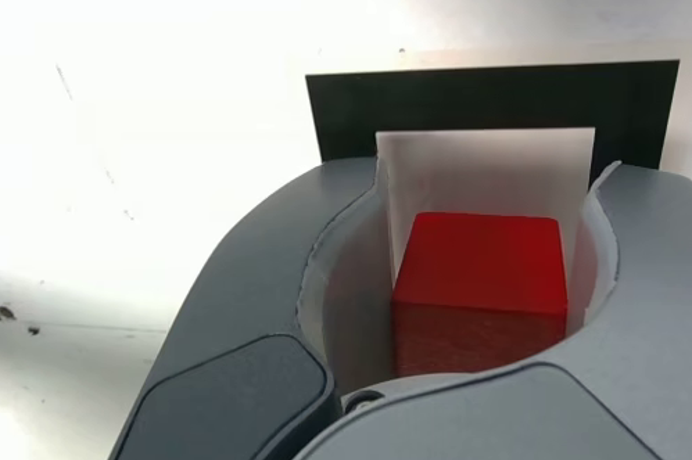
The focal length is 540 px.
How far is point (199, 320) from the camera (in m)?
0.081
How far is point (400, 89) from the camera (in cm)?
15.0
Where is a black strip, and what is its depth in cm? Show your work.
Pixel: (616, 99)
Edges: (317, 132), (668, 119)
Size in pixels = √((668 - 317)² + (132 - 119)²) = 351 px
Real size ≈ 9.7 cm
Depth = focal length × real size / size in pixels = 540 × 9.7 / 351 = 14.9 cm
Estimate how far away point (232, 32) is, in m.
0.149
